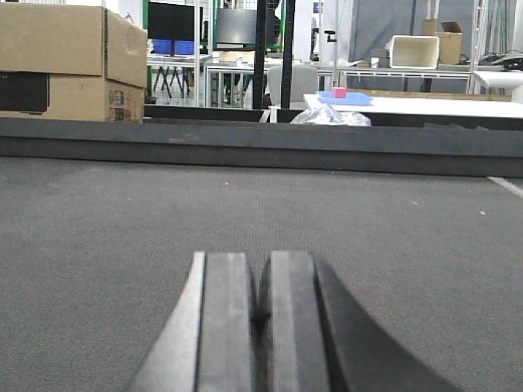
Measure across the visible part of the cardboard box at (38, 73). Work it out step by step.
Physical size ~ 21.1 cm
Edges: (37, 118), (42, 5)
Size in pixels = sqrt((42 - 37)**2 + (118 - 5)**2) = 113 px
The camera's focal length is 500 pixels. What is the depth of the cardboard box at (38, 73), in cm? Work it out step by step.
Depth = focal length * physical size / size in pixels = 500 * 21.1 / 113 = 93.4 cm
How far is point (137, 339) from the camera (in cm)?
39.9
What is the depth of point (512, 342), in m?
0.411
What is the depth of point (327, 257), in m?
0.566
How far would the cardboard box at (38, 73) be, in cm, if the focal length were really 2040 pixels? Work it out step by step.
Depth = focal length * physical size / size in pixels = 2040 * 21.1 / 113 = 380.9 cm
